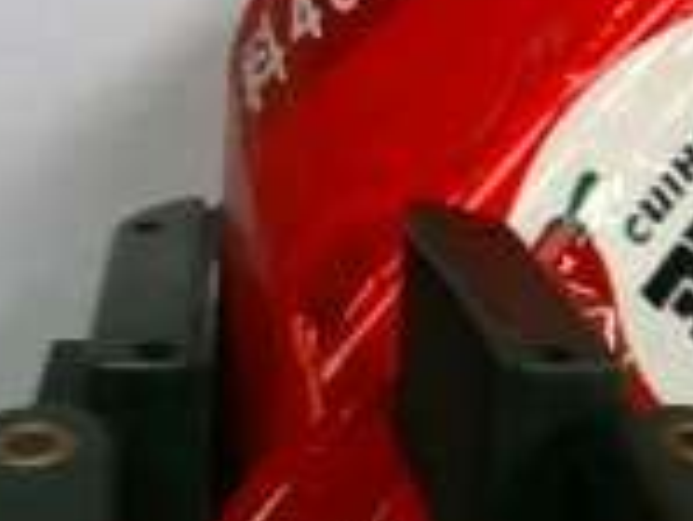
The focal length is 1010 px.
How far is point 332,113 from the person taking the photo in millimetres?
100

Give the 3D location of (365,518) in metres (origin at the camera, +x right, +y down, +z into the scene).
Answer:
(0.001, 0.023, 0.088)

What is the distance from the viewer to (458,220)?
0.097 metres

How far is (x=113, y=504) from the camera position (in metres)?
0.065

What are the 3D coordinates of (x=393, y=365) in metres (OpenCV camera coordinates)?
(0.004, 0.010, 0.096)

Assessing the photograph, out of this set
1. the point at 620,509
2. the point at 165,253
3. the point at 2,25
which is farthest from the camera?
the point at 2,25

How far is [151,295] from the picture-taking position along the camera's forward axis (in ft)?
0.276

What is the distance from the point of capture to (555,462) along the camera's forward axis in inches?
3.04

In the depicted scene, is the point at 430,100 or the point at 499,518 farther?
the point at 430,100

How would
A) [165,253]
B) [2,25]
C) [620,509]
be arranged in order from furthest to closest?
[2,25] → [165,253] → [620,509]

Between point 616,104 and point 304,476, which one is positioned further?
point 616,104

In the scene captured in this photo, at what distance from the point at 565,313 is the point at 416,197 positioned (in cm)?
2.3

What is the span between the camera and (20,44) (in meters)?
0.114

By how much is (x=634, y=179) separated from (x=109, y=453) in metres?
0.073

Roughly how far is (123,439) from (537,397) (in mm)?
31

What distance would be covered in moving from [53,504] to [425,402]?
1.43 inches

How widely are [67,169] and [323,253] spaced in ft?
0.106

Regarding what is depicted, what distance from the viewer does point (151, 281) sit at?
0.086 metres

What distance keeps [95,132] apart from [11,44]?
1.5 centimetres

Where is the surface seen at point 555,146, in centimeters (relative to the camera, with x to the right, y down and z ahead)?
(2.1, -1.2, 10.8)

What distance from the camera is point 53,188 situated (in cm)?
10.7

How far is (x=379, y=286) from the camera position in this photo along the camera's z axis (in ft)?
0.320
